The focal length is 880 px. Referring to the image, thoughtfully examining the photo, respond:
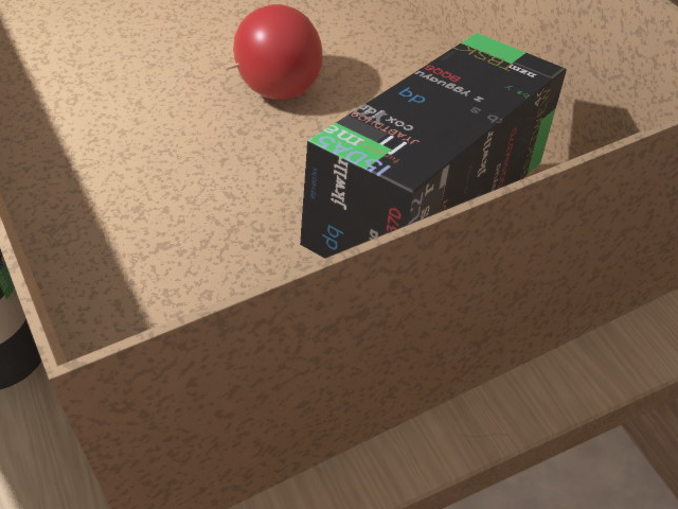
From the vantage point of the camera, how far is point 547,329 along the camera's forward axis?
1.753 feet

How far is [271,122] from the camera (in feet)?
2.319

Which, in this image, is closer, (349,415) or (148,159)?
(349,415)

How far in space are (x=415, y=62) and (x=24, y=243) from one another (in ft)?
1.162

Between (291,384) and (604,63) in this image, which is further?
(604,63)

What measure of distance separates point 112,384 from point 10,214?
319 millimetres

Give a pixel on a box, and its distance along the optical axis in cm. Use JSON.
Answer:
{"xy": [429, 144], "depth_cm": 48.1}

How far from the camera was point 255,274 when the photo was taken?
0.602 metres

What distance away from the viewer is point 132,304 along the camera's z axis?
58.6 centimetres

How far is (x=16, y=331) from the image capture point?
0.527m

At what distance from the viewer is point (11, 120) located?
71.2 centimetres

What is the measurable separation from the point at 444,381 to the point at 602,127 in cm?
23.1

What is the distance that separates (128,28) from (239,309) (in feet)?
1.637

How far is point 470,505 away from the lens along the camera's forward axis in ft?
4.740

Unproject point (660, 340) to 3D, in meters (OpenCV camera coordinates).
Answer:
(0.210, 0.056, 0.562)

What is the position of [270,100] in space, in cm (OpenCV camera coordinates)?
(-5.6, -12.7, 72.6)

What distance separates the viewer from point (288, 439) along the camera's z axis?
0.472 meters
